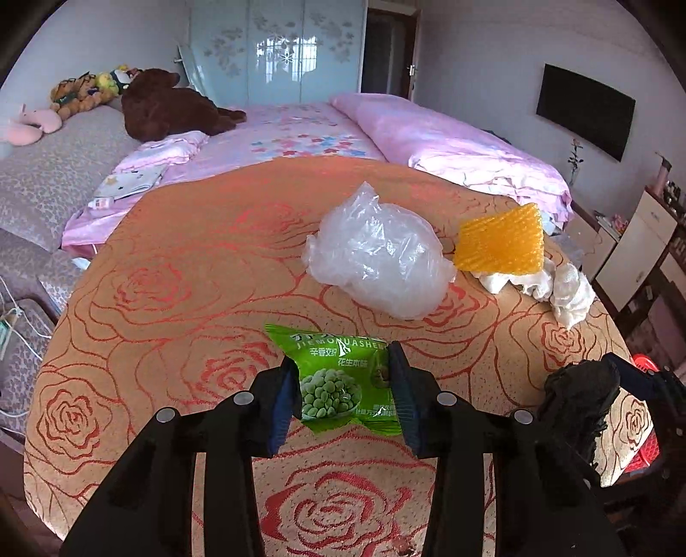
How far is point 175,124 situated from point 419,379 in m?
1.44

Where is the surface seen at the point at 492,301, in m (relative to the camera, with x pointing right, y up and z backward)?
(0.129, -0.014, -0.202)

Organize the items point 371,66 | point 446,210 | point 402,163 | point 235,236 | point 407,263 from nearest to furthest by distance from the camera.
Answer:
point 407,263, point 235,236, point 446,210, point 402,163, point 371,66

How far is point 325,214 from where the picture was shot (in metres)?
0.27

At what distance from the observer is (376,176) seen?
0.37 meters

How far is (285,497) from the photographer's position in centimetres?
9.6

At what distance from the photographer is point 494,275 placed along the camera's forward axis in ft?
0.64

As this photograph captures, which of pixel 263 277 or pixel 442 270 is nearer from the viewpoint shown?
pixel 442 270

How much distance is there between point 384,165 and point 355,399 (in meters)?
0.42

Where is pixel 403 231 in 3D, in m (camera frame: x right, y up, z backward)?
(0.034, 0.030, -0.144)

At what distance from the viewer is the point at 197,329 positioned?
158 mm

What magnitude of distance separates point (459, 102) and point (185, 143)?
122.05 inches

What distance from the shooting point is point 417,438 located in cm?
6.5

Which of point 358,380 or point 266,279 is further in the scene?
point 266,279

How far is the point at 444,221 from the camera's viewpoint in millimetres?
285

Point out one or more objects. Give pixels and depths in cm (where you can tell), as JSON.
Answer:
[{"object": "white cabinet", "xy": [639, 249]}, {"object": "orange rose-patterned table", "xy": [171, 300], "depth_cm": 17.2}, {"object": "green pea snack packet", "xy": [338, 377], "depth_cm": 9.9}, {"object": "white cloth", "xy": [557, 287], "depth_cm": 17.6}, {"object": "yellow foam net", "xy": [499, 242]}, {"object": "clear plastic bag", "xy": [377, 253]}]

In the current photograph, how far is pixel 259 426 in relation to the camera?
66 millimetres

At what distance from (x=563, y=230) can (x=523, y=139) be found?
1.48 metres
